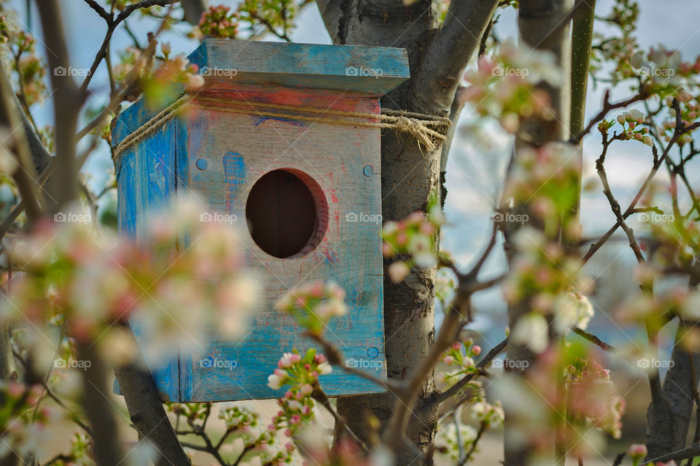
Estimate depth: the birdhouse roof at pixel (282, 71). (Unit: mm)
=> 685
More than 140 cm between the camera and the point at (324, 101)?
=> No
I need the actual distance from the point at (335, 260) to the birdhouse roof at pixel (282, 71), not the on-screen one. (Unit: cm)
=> 13
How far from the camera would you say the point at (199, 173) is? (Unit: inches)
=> 27
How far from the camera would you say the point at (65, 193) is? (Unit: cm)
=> 46
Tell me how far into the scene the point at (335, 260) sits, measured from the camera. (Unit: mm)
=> 733
